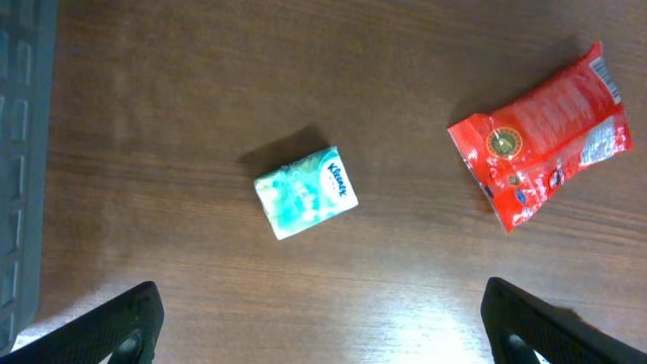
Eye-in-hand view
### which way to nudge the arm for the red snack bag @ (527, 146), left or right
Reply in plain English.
In the photo, the red snack bag @ (527, 146) is found to the right of the gripper.

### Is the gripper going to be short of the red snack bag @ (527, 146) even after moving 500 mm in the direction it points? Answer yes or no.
No.

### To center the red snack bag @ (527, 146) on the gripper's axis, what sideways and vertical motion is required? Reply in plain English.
The sideways and vertical offset from the gripper's axis to the red snack bag @ (527, 146) is 181 mm to the right and 26 mm down.

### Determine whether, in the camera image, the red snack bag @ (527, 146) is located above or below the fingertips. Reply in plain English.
In the camera image, the red snack bag @ (527, 146) is above the fingertips.

